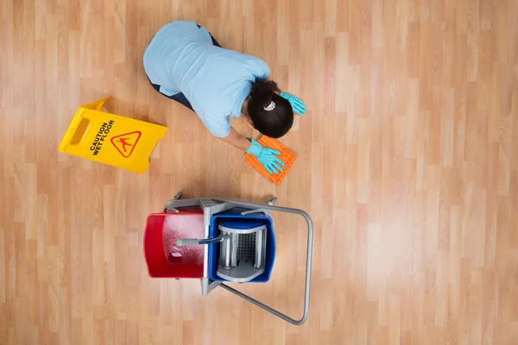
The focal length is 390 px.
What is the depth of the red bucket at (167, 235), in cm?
185.4
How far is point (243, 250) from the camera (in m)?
1.69
